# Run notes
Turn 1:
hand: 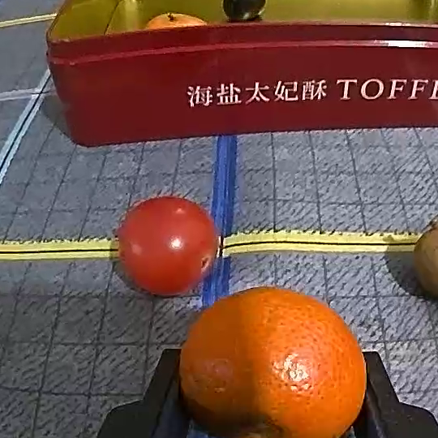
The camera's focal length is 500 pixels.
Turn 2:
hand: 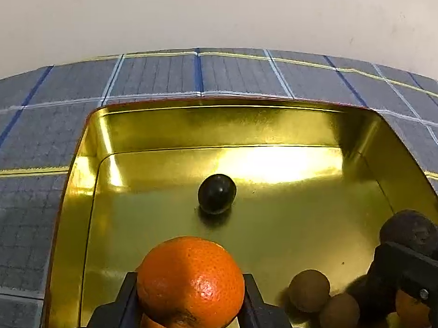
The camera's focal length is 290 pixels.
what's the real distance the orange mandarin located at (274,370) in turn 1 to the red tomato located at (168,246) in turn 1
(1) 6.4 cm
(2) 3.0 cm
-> 1
